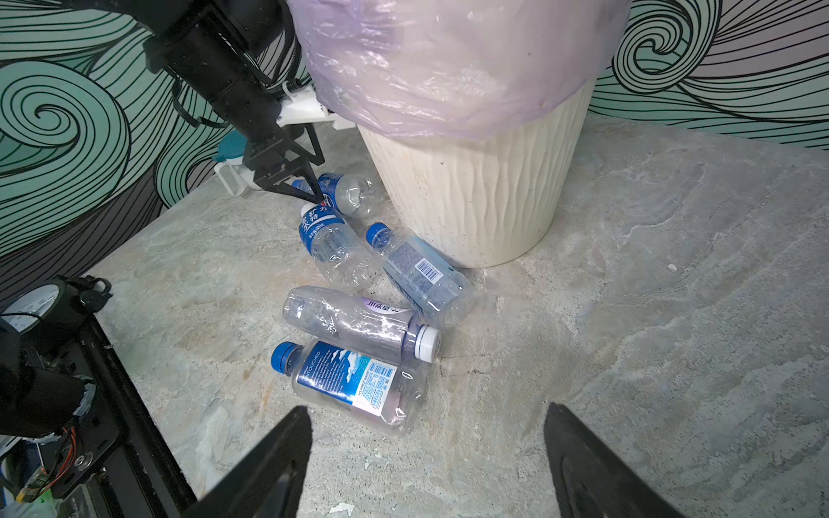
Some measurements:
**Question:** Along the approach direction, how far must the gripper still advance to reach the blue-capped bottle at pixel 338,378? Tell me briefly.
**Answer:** About 132 millimeters along the axis.

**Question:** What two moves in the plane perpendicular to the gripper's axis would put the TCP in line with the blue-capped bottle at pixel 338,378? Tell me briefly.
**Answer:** You'd move 79 millimeters to the left and 131 millimeters down.

